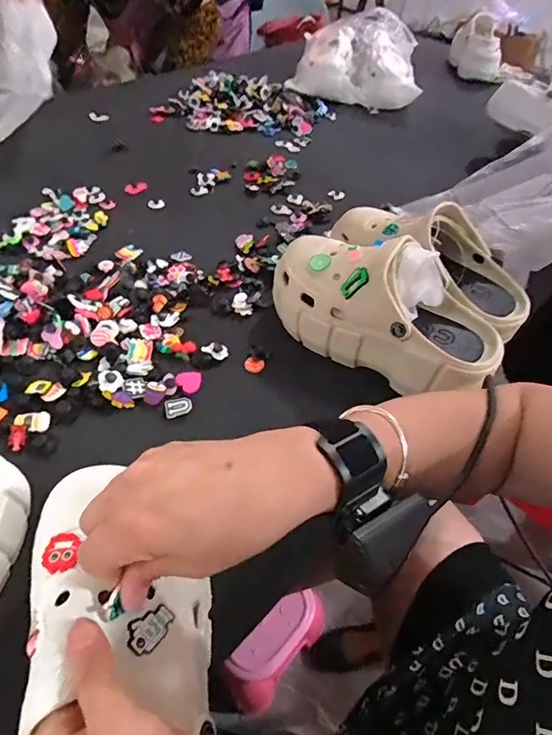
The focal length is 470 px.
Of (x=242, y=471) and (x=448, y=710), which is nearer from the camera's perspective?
(x=242, y=471)

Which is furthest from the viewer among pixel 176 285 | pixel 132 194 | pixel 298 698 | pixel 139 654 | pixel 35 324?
pixel 298 698

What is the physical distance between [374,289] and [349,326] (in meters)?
0.047

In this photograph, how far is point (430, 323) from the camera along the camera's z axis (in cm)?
50.1

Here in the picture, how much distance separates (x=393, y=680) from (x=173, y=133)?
36.28 inches

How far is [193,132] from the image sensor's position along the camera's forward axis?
2.981ft

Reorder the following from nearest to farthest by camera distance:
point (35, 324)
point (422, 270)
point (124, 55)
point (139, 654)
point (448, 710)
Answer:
point (139, 654), point (448, 710), point (422, 270), point (35, 324), point (124, 55)

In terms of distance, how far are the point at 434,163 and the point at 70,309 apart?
831 mm

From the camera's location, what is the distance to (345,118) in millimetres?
1026

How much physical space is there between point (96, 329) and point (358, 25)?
3.253 feet

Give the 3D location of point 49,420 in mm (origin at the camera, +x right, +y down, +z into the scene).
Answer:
(-220, 52, 462)

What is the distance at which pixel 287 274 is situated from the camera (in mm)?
525

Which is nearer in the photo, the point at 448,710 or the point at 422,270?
the point at 448,710

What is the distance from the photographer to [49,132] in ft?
2.663

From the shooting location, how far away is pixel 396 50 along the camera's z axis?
106.5cm

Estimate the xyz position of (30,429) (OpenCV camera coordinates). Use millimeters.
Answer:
(-233, 59, 452)

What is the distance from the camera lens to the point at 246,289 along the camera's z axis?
0.607 m

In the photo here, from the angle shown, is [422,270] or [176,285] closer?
[422,270]

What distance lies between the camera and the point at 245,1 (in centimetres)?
132.4

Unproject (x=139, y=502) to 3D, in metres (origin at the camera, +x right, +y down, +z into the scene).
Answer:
(-0.068, 0.067, 0.234)

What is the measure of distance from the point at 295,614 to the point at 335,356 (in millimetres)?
608

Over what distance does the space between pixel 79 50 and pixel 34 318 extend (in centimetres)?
113.9

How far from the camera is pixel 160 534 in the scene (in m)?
0.231
